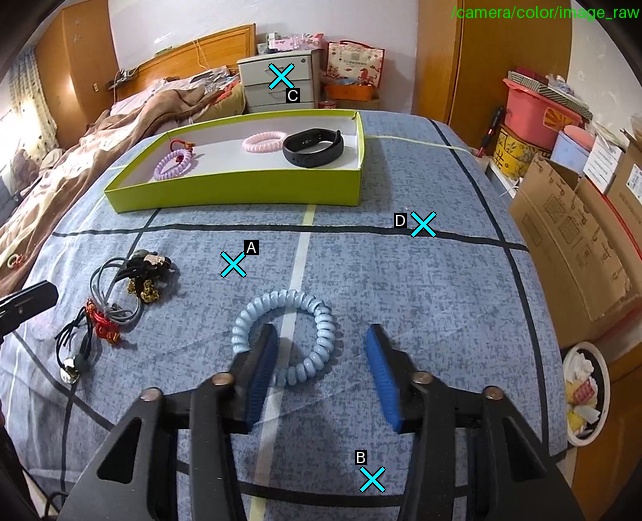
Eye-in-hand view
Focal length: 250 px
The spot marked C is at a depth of 1006 mm.
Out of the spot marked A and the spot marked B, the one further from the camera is the spot marked A.
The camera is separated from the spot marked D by 171 mm.
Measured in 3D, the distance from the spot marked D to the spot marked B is 164 mm.
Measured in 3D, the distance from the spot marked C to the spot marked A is 1284 mm.
